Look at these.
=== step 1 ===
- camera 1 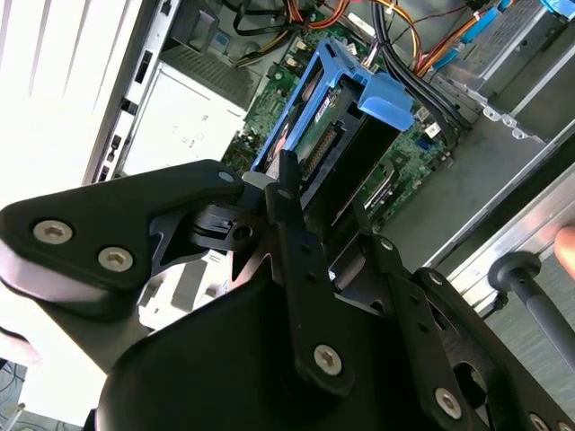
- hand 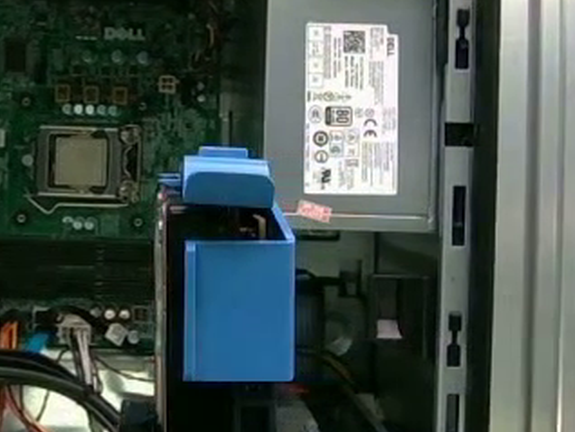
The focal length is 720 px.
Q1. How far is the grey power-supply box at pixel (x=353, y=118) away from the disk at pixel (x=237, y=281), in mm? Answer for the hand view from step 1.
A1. 211

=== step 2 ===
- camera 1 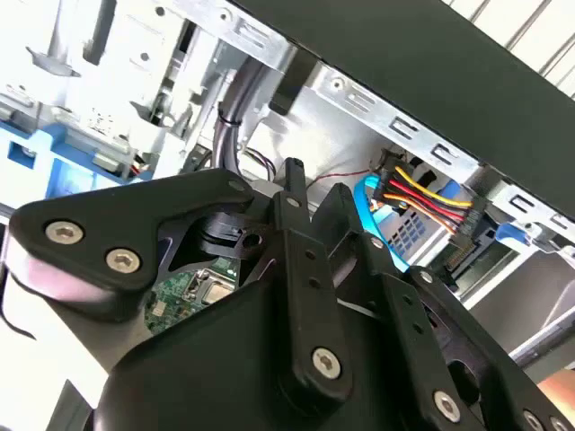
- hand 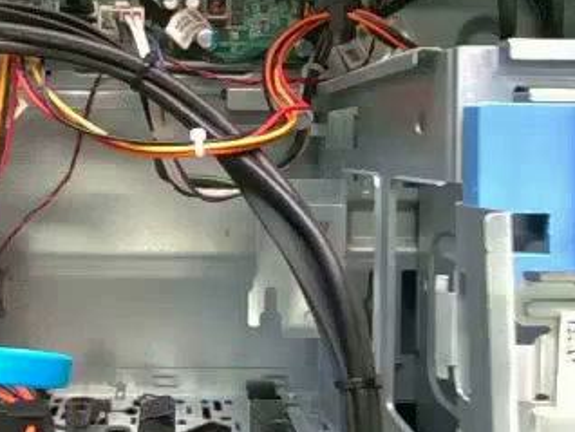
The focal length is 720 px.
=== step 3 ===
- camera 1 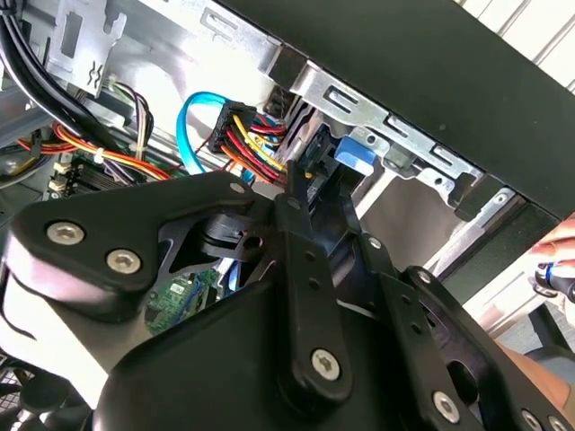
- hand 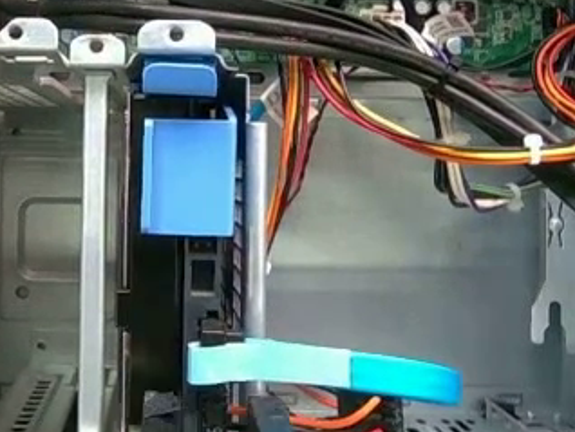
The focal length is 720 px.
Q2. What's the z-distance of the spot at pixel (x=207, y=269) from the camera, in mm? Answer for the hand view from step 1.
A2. 129

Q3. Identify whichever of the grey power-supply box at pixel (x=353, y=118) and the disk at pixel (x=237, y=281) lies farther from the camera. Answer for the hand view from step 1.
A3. grey power-supply box

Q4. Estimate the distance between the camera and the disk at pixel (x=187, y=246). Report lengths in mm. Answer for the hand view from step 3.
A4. 164

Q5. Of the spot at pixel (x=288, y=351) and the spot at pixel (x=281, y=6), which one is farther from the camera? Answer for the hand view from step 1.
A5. spot at pixel (x=281, y=6)

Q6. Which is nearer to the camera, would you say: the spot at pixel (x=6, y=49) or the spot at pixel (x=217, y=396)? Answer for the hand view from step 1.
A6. spot at pixel (x=217, y=396)

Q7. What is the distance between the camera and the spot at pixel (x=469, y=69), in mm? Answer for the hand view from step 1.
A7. 328

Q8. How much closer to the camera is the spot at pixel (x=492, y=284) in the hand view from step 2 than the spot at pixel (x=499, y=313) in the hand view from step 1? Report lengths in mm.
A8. 353

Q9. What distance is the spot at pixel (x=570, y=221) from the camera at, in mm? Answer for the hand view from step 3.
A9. 281

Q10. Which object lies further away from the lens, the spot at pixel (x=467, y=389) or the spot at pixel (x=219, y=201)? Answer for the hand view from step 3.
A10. spot at pixel (x=467, y=389)

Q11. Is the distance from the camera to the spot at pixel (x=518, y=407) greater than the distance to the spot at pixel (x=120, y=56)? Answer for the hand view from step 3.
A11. yep

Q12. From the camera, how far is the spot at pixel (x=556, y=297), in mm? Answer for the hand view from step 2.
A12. 186

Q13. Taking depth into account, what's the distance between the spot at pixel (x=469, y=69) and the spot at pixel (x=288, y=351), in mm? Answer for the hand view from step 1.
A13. 229

